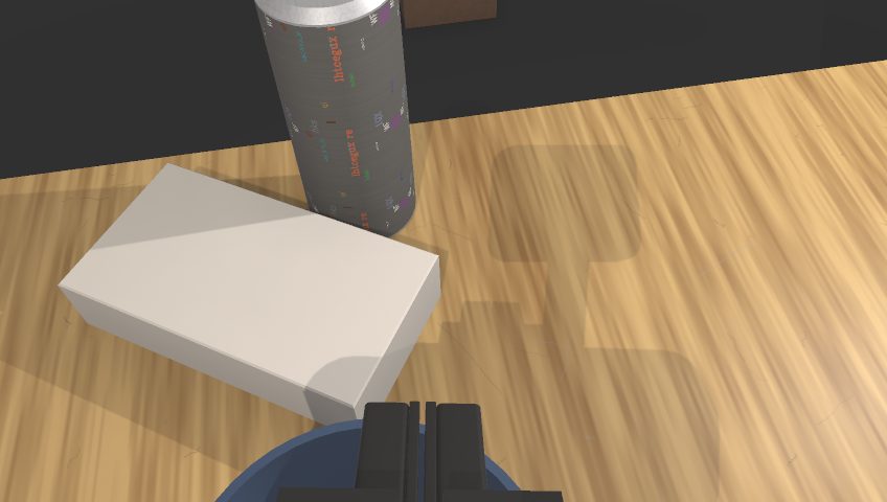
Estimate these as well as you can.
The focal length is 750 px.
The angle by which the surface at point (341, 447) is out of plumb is 0 degrees.
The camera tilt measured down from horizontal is 53 degrees.
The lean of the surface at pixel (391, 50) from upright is 0 degrees.
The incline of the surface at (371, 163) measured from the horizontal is 90 degrees.
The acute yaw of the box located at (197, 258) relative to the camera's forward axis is 64 degrees.
